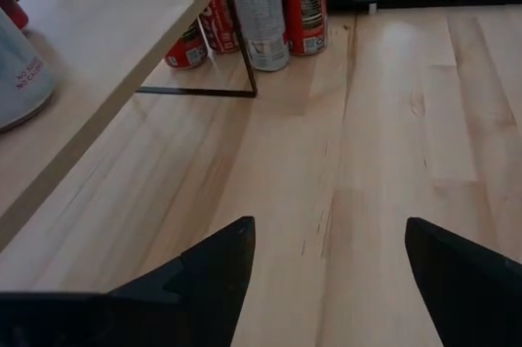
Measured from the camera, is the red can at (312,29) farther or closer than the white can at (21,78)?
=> farther
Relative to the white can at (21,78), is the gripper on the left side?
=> no
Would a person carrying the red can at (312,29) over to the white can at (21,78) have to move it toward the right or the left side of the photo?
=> left
